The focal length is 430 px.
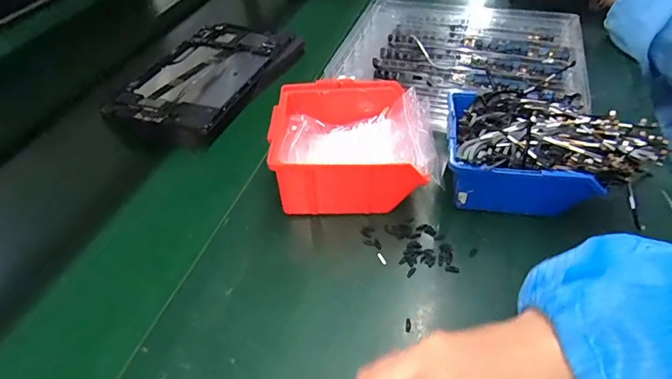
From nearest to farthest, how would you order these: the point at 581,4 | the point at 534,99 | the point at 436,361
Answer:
the point at 436,361 < the point at 534,99 < the point at 581,4

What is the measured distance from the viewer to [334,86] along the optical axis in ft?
1.426

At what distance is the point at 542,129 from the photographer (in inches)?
14.31

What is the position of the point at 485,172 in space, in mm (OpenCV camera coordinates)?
(119, -13, 343)

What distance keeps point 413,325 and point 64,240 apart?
3.961 ft

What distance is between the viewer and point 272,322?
1.049ft

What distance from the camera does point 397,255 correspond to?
0.361 meters

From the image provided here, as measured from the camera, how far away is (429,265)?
0.352 metres

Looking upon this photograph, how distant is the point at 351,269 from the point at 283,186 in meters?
0.092

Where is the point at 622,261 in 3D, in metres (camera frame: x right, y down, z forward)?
(0.178, 0.045, 0.267)

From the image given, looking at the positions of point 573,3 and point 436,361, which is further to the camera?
point 573,3

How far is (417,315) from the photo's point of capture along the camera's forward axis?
321mm

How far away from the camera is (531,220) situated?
14.84 inches

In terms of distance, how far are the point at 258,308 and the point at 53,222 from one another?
1111mm

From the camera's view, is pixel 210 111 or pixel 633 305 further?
pixel 210 111

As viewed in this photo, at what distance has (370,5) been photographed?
0.609m

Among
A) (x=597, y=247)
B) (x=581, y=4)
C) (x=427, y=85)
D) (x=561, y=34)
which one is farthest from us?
(x=581, y=4)

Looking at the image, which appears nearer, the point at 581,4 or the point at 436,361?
the point at 436,361

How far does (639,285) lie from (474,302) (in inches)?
4.41

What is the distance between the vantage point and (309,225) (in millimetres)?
392

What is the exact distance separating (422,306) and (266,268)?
129 mm

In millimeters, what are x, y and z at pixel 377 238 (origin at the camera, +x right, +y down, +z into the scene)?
(36, 42, 373)

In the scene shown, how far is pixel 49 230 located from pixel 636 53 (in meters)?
1.345
